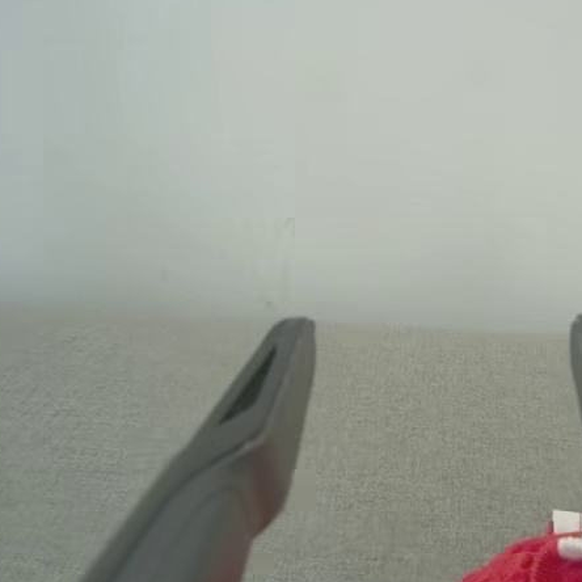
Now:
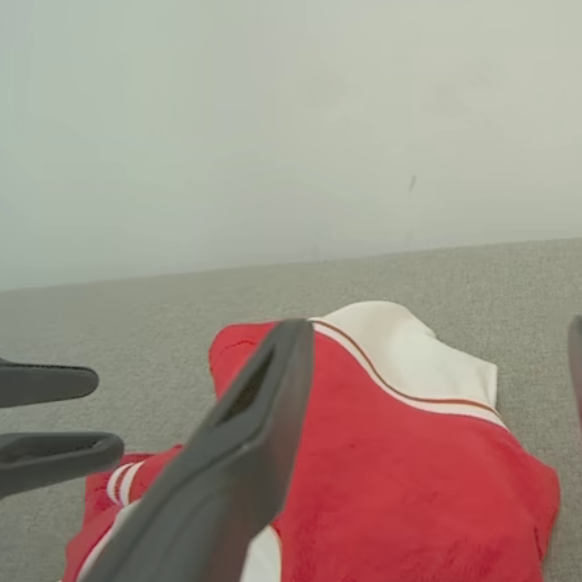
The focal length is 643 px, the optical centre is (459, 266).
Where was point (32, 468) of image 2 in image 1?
moved
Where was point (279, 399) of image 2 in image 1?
on the gripper
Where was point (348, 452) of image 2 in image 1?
out of view
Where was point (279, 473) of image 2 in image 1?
on the gripper
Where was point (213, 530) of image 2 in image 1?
on the gripper
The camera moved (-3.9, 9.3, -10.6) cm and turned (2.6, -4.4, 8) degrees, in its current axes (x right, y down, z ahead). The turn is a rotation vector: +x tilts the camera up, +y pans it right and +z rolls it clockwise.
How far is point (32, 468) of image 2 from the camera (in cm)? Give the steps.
In image 1: it moved, so can't triangulate
Depth ~ 15.9 cm
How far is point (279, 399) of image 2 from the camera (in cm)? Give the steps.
In image 1: it moves with the camera, so can't triangulate
Depth ~ 8.9 cm
